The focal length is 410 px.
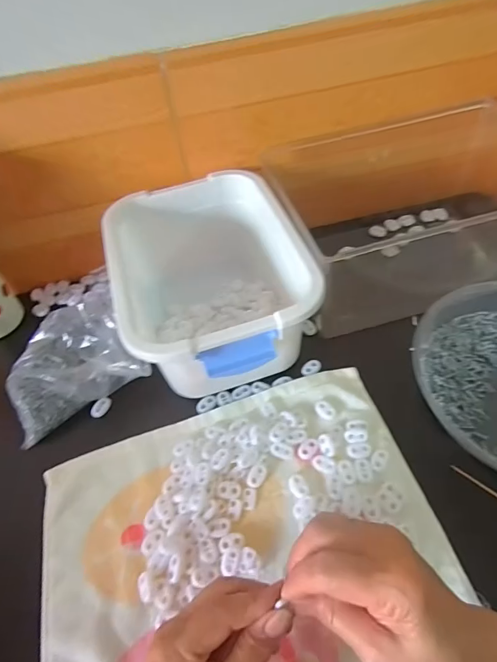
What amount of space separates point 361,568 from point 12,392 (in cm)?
38.0

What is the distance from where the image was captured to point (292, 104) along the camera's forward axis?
0.49 m

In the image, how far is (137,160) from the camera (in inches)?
18.89

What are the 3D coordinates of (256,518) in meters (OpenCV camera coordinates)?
(0.007, 0.168, 0.362)

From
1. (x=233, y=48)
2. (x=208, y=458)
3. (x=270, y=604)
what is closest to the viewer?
(x=270, y=604)

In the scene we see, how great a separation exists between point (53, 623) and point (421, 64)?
0.66 metres

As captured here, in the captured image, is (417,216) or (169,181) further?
(417,216)

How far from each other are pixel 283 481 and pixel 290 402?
0.270ft

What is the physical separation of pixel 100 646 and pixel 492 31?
70.9cm

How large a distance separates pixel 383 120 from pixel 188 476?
47.7 centimetres

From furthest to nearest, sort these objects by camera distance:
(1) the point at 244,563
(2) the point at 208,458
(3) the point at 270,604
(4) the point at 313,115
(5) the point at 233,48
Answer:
(4) the point at 313,115 > (5) the point at 233,48 > (2) the point at 208,458 > (1) the point at 244,563 > (3) the point at 270,604

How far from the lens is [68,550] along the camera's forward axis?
1.182ft

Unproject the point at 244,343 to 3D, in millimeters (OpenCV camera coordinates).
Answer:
(-4, 11, 368)

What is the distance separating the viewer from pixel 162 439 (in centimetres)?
41.2

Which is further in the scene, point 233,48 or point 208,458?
point 233,48

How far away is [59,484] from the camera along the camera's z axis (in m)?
0.40

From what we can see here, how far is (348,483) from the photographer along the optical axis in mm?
367

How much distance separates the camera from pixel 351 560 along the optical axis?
22.8cm

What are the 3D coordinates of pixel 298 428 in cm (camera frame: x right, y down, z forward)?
(5.0, 9.8, 40.4)

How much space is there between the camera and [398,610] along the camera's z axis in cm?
21.1

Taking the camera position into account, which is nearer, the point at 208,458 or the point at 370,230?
the point at 208,458

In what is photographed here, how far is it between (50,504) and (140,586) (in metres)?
0.12

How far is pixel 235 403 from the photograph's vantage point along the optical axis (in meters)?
0.43
